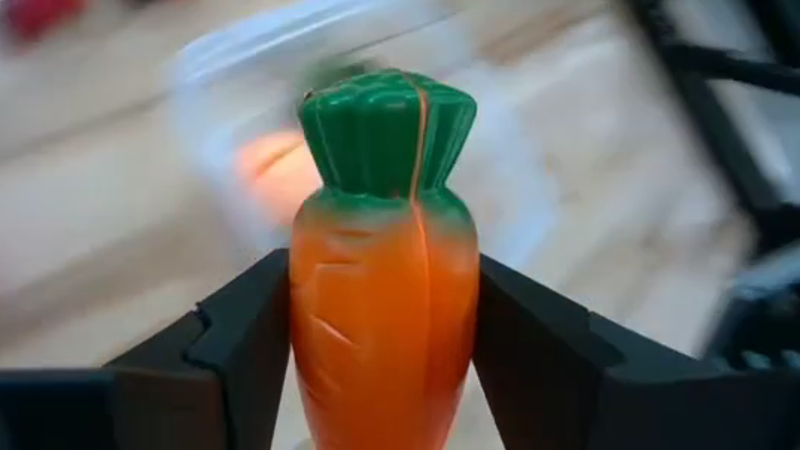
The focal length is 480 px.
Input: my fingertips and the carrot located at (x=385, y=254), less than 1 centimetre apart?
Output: No.
